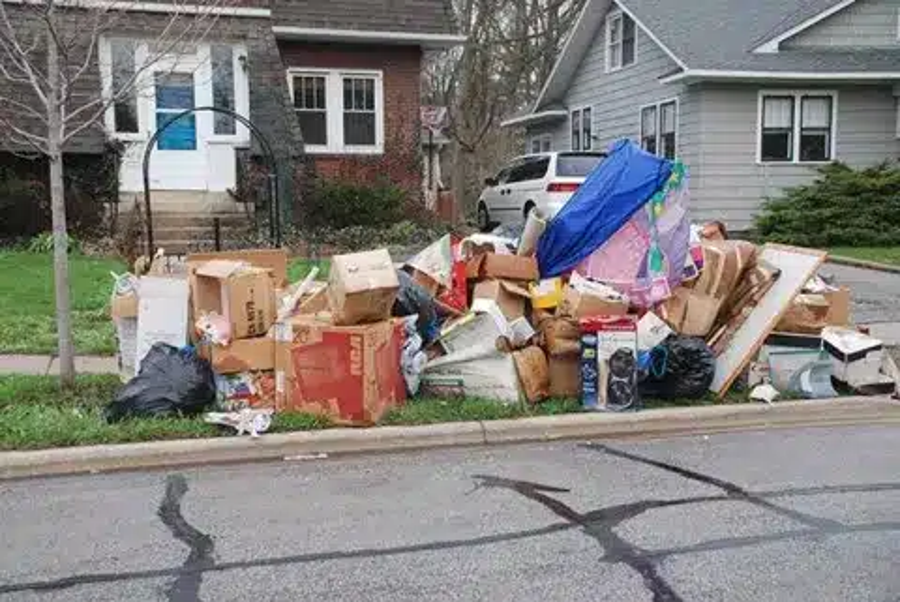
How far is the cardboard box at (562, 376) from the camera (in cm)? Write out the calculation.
Opposite edges: (564, 355), (564, 398)
Physical span ≈ 32.7 cm
Span in the image = 398 - 355 = 43 px
Focal length ≈ 990 px
Distance from the camera = focal length · physical span / span in the image = 990 · 32.7 / 43 = 752.9 cm
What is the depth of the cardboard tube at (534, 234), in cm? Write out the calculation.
Opposite edges: (540, 207), (524, 256)
Physical span ≈ 43.1 cm
Span in the image = √((540 - 524)² + (256 - 207)²) = 52 px
Distance from the camera = focal length · physical span / span in the image = 990 · 43.1 / 52 = 820.6 cm
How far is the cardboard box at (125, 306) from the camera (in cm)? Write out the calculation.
Opposite edges: (109, 306), (138, 306)
Physical span ≈ 22.0 cm
Span in the image = 138 - 109 = 29 px
Distance from the camera = focal length · physical span / span in the image = 990 · 22.0 / 29 = 751.0 cm
